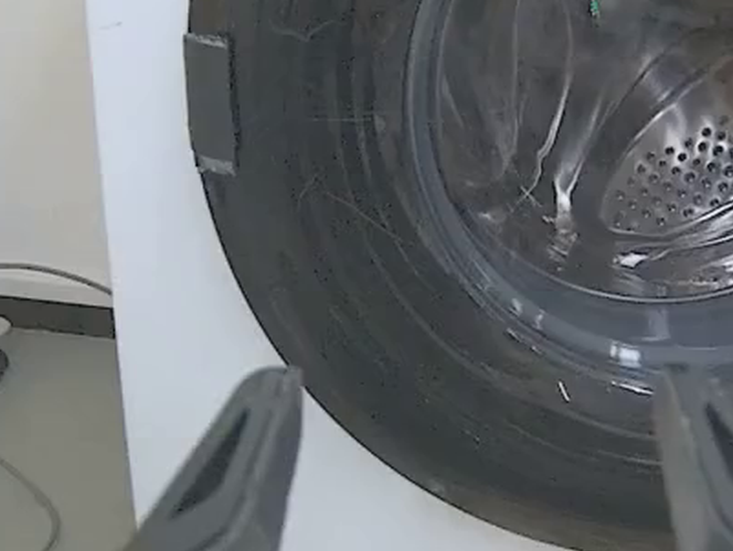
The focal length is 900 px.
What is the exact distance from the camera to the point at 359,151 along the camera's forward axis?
1.485ft

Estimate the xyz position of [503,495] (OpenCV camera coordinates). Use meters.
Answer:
(0.076, 0.123, 0.492)

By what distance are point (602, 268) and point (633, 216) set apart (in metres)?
0.035

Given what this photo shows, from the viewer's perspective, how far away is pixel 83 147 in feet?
3.565

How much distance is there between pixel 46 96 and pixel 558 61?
2.471ft

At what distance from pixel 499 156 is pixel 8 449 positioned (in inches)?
27.63

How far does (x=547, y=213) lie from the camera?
50.7cm

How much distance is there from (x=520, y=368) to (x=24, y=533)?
0.574 meters

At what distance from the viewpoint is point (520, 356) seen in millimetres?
499

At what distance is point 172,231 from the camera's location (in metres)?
0.493

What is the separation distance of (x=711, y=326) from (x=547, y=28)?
0.201m

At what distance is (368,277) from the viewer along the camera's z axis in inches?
18.25

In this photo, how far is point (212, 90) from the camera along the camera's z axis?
1.374 ft

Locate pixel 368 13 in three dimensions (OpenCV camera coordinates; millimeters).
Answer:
(2, -120, 427)

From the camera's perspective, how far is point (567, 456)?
19.04 inches

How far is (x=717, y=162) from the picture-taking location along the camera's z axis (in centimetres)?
48.9

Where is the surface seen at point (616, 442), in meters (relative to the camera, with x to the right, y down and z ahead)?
(0.138, 0.093, 0.482)

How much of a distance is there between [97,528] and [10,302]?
0.426m
